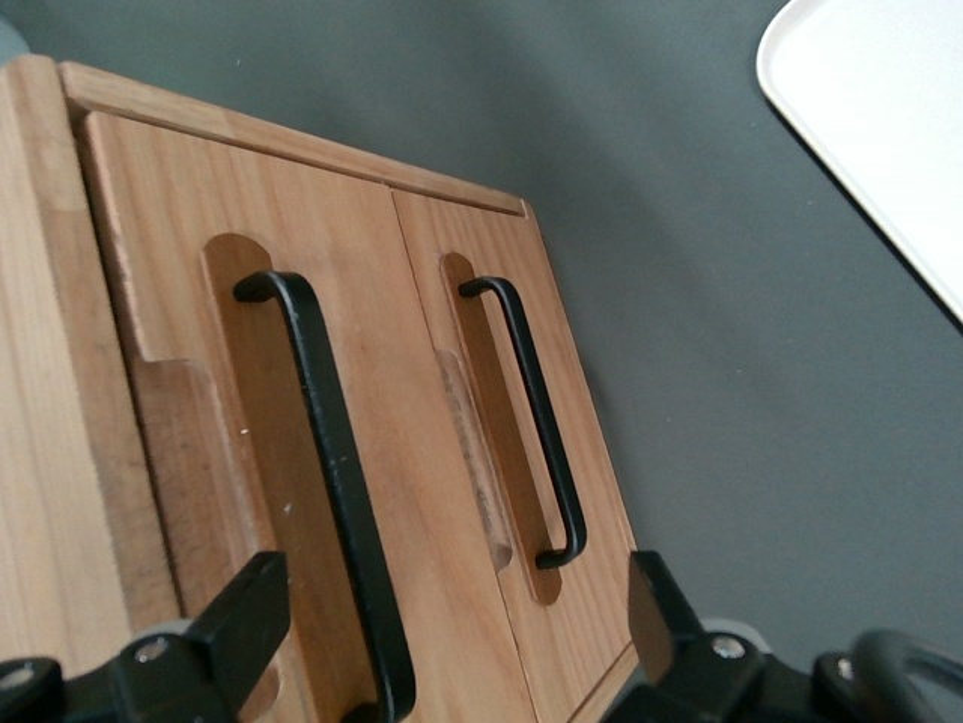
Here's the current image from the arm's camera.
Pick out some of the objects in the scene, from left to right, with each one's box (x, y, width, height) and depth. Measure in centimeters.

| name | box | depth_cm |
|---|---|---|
| wooden cabinet | [0, 57, 636, 664] | 18.6 |
| white tray | [757, 0, 206, 321] | 32.4 |

